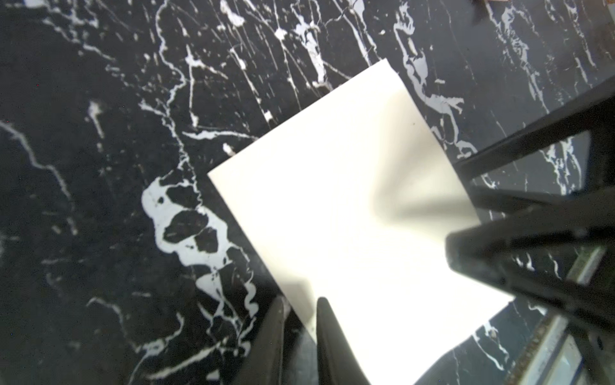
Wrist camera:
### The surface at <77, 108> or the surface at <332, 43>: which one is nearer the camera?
the surface at <77, 108>

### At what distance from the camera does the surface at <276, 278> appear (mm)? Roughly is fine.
98 millimeters

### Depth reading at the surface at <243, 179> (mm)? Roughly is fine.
98 millimeters

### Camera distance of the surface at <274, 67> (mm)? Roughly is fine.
109 millimeters

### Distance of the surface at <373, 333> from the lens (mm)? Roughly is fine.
110 millimeters

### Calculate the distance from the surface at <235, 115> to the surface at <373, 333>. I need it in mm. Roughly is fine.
122 millimeters

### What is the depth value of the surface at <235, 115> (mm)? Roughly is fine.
100 millimeters

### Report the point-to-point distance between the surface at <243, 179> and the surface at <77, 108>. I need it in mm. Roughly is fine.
65 millimeters

